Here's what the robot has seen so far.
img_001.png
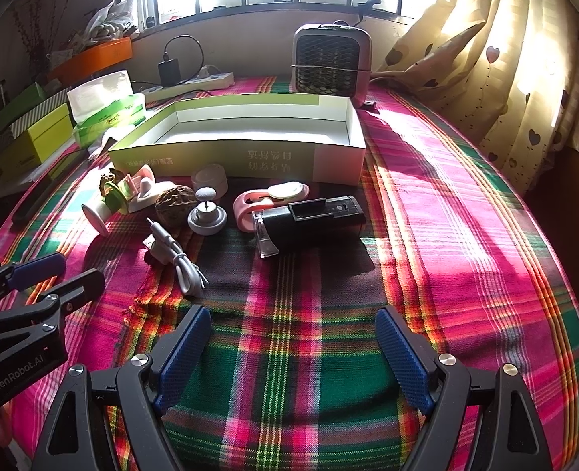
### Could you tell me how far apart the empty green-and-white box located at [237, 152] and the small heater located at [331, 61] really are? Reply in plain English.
The direct distance between the empty green-and-white box located at [237, 152] and the small heater located at [331, 61] works out to 22.4 centimetres.

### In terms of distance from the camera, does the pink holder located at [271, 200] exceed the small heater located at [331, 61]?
no

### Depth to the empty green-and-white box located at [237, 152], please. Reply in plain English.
In camera coordinates, the empty green-and-white box located at [237, 152] has a depth of 17.9 centimetres.

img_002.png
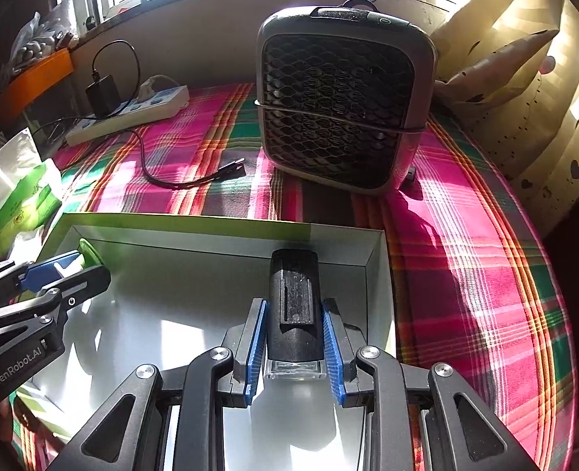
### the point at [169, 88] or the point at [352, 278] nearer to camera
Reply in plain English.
The point at [169, 88] and the point at [352, 278] differ in depth, and the closer of them is the point at [352, 278].

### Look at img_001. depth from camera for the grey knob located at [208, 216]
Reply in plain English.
Along the camera's viewing axis, the grey knob located at [208, 216] is 14.6 centimetres out.

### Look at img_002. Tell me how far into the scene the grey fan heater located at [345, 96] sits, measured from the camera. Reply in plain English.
The range from the camera to the grey fan heater located at [345, 96] is 12.4 centimetres.

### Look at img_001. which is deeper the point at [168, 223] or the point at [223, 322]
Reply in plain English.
Measured from the camera, the farther of the point at [168, 223] and the point at [223, 322] is the point at [168, 223].

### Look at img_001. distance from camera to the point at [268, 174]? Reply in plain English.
The estimated depth of the point at [268, 174] from the camera is 19.2 centimetres.

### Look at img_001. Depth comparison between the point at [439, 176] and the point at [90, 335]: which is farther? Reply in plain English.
Looking at the point at [439, 176] and the point at [90, 335], the one further back is the point at [439, 176].

